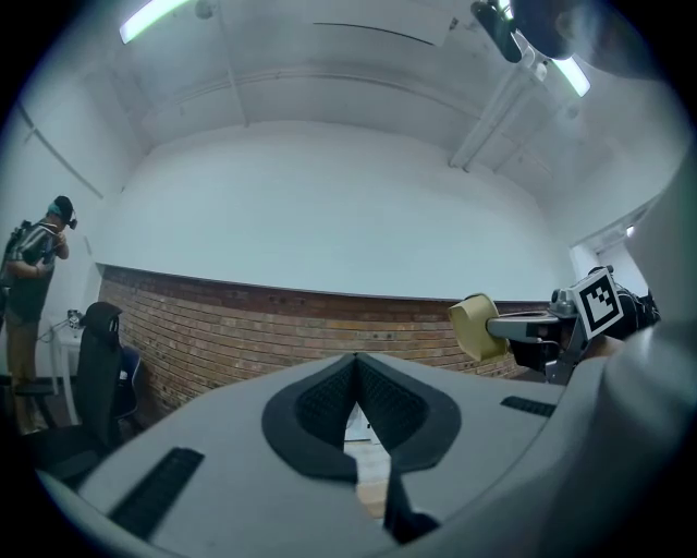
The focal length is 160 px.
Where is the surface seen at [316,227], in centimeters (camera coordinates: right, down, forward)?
(-20.5, -29.9, 96.2)

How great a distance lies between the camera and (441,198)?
1.185 meters

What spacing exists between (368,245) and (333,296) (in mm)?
376

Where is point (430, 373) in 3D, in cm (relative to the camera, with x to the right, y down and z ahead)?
(4.4, 5.2, 7.6)

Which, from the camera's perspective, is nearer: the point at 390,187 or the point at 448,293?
the point at 448,293

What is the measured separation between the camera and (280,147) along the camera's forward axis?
1.141m

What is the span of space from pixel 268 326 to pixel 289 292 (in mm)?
240

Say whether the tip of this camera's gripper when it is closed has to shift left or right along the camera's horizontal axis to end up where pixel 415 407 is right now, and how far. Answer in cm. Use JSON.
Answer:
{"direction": "right", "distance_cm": 2.0}

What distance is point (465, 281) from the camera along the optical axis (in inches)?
39.16

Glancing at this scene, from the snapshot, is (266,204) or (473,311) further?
(266,204)

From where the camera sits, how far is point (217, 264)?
32.37 inches

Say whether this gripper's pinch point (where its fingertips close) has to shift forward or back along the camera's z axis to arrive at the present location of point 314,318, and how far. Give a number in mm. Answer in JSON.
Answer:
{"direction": "forward", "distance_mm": 840}

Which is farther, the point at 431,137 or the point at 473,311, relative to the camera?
the point at 431,137

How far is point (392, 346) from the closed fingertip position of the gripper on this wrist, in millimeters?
961

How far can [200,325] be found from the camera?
83.8cm

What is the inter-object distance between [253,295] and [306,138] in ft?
4.620

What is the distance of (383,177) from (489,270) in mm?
1104

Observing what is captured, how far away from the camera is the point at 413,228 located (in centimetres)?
105.2

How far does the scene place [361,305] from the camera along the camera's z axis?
100.5cm

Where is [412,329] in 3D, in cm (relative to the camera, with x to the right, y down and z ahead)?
(40.1, 34.4, 99.9)

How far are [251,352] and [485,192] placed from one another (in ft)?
8.150

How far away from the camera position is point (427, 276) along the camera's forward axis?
3.165 feet

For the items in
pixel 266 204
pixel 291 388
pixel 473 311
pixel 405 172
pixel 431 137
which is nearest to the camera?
pixel 291 388

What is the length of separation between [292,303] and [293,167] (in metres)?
1.009

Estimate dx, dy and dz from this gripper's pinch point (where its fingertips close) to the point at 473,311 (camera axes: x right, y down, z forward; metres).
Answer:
(0.184, 0.001, 0.110)

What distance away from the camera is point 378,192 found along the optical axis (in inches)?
43.40

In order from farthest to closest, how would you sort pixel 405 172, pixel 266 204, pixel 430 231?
pixel 405 172 > pixel 430 231 > pixel 266 204
